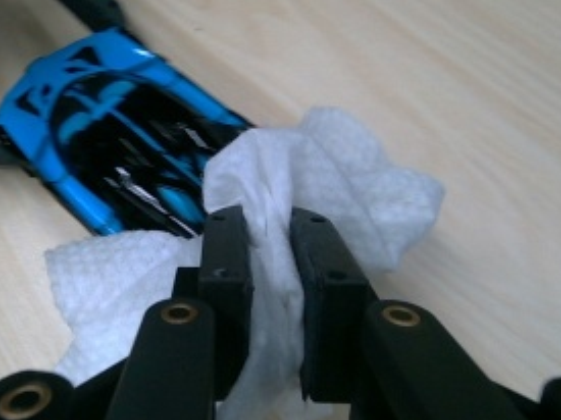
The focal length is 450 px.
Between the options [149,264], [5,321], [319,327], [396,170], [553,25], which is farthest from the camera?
[553,25]

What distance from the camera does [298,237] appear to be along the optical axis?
8.8 centimetres

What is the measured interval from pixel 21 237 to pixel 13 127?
4.1cm

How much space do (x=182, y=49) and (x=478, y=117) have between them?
0.124 meters

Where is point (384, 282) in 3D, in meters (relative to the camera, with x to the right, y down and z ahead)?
(0.033, 0.024, 0.151)

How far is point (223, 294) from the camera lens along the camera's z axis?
2.79 inches

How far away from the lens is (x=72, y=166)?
143mm

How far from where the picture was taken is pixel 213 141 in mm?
147

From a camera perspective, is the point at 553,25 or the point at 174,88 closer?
the point at 174,88

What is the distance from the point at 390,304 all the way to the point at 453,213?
9.9cm

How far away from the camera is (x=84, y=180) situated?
0.140 meters

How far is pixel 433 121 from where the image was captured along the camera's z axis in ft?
0.579

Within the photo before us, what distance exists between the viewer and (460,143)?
172 millimetres

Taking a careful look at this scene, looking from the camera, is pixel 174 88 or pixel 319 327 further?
pixel 174 88

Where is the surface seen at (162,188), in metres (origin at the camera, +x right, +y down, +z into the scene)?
(-0.038, -0.007, 0.139)

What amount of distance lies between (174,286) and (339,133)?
6.5 centimetres

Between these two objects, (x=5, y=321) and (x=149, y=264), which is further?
(x=5, y=321)

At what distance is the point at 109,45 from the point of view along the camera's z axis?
16.5 cm

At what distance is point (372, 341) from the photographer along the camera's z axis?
66 mm

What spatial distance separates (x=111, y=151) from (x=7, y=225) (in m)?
0.057

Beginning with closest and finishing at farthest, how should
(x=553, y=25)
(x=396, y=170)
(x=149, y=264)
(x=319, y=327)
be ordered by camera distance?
1. (x=319, y=327)
2. (x=149, y=264)
3. (x=396, y=170)
4. (x=553, y=25)

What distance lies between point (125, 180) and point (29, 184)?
5.7cm

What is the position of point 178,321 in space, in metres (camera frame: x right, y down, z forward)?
(-0.015, 0.016, 0.064)
